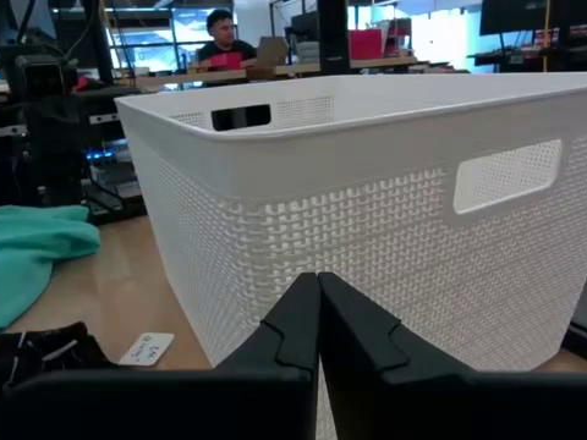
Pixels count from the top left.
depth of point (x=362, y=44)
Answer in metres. 2.875 metres.
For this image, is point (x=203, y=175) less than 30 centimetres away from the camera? Yep.
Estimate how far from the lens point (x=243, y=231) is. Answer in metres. 0.155 metres.
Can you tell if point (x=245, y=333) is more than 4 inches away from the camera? Yep.
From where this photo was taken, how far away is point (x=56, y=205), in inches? 25.4 inches.
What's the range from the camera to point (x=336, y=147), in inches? 5.8 inches.
